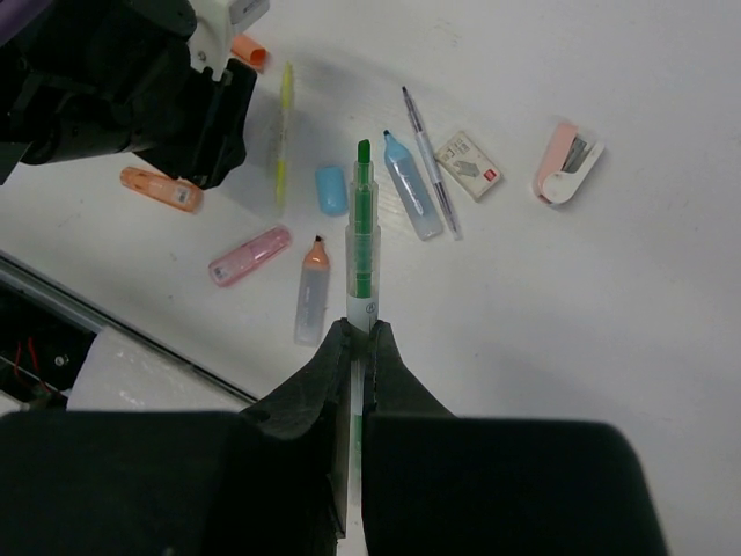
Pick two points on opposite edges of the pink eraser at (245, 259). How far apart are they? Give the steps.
Physical size ≈ 8.7 cm
Opposite edges: (212, 279), (290, 234)
Apparent size = sqrt((290 - 212)^2 + (279 - 234)^2) = 90 px
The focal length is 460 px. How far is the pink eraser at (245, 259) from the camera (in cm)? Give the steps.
Distance = focal length * physical size / apparent size = 460 * 8.7 / 90 = 44.5 cm
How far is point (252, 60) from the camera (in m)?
0.422
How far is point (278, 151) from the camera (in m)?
0.430
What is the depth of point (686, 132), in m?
0.375
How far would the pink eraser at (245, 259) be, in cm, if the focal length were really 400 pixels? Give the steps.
Distance = focal length * physical size / apparent size = 400 * 8.7 / 90 = 38.7 cm
